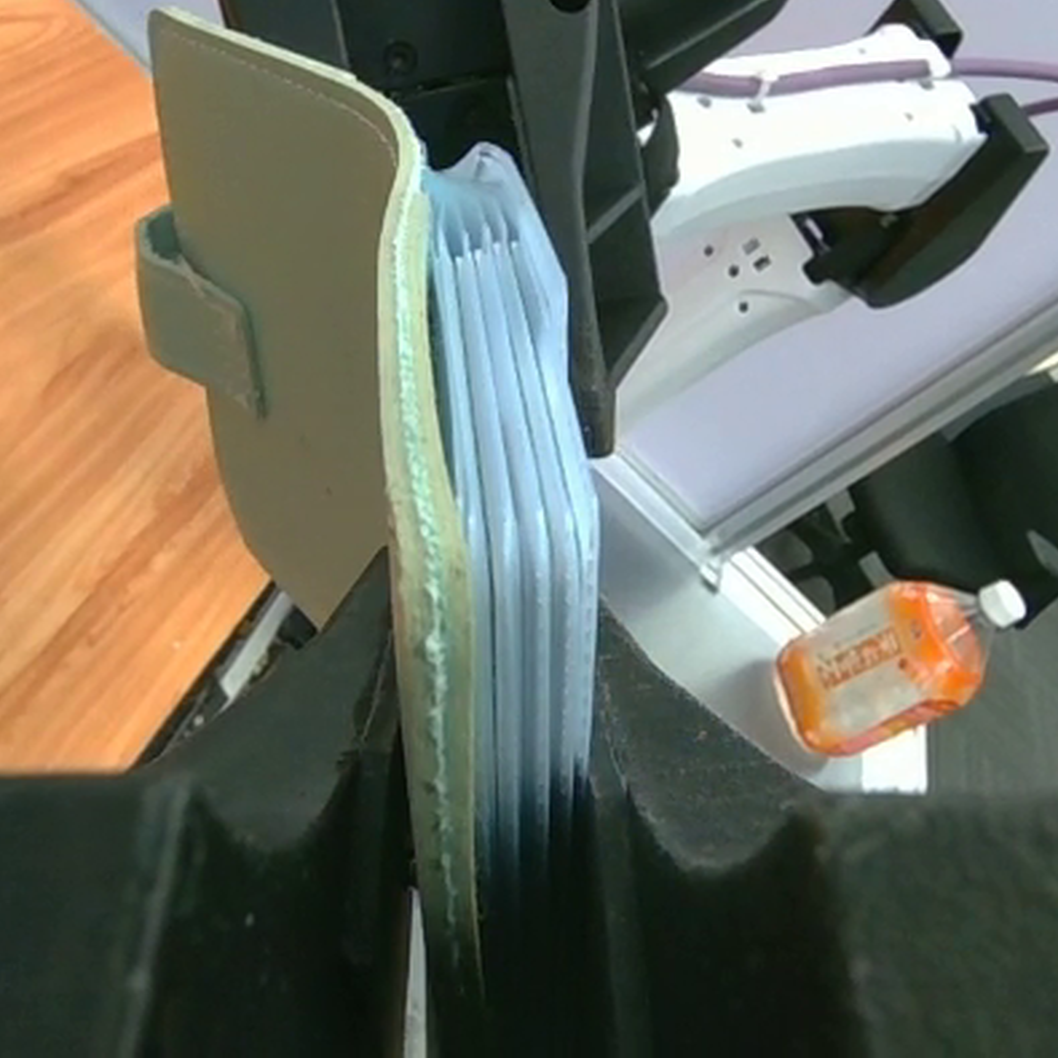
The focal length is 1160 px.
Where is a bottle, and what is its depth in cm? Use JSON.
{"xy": [879, 670], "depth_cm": 88.9}
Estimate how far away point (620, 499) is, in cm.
97.7
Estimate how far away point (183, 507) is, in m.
0.657
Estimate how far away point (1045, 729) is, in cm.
338.3
